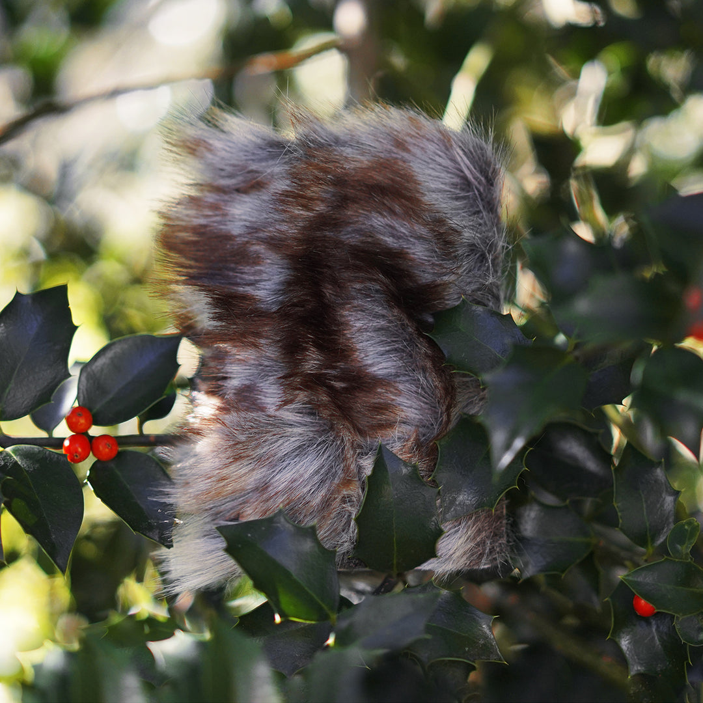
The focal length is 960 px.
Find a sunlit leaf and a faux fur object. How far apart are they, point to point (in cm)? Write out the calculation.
Sunlit leaf: at (396, 517), depth ~ 38.8 cm
Faux fur object: at (324, 321), depth ~ 40.7 cm
Offset across the image ~ 8.6 cm
Depth offset = 40.7 - 38.8 = 1.9 cm
Straight-line distance = sqrt(offset across the image**2 + depth offset**2) = sqrt(8.6**2 + 1.9**2) = 8.8 cm
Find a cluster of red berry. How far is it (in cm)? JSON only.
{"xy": [82, 441], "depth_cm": 44.8}
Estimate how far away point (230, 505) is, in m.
0.42
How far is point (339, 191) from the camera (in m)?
0.41
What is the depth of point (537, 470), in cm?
46.1
